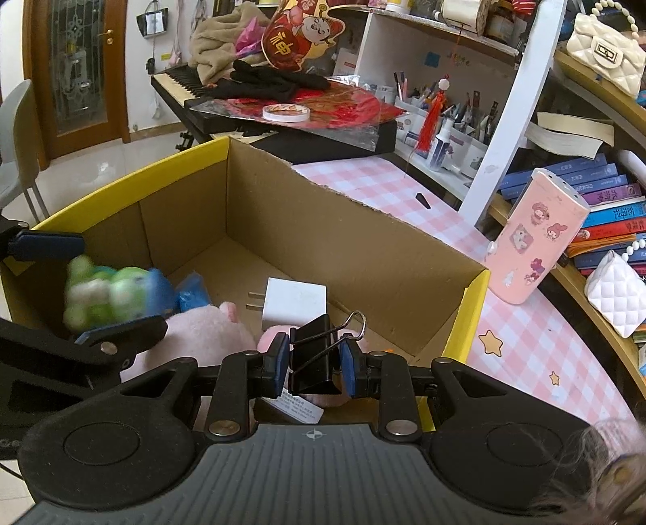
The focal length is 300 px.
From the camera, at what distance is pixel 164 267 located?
0.259 metres

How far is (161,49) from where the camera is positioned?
1.586m

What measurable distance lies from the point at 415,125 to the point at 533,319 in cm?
50.4

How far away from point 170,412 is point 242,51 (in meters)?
1.025

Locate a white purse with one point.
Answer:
(617, 294)

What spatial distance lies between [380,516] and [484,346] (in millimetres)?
301

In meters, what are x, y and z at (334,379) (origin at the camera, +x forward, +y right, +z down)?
(0.124, 0.009, 0.047)

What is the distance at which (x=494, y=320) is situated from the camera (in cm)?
30.4

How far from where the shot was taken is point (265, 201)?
25.5 cm

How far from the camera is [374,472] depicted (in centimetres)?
4.4

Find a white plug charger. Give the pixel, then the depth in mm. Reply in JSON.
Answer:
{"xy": [294, 303], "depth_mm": 239}

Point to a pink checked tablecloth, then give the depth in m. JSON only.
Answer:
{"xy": [363, 181], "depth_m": 0.467}

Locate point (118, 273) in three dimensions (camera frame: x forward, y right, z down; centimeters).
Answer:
(16.1, -12.2, 0.3)

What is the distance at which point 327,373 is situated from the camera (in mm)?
122

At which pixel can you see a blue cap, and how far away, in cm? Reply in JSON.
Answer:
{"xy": [159, 292], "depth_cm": 17.3}

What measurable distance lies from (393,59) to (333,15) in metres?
0.189

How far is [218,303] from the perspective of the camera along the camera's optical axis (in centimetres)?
25.9

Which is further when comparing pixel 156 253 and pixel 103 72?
pixel 103 72

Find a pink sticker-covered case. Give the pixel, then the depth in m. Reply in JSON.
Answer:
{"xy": [532, 250], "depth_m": 0.278}

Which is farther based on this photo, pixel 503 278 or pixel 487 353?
pixel 503 278

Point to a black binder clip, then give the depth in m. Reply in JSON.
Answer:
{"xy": [311, 363], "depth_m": 0.128}

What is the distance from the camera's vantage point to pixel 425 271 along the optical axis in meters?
0.198

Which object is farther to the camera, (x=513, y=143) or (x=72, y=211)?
(x=513, y=143)
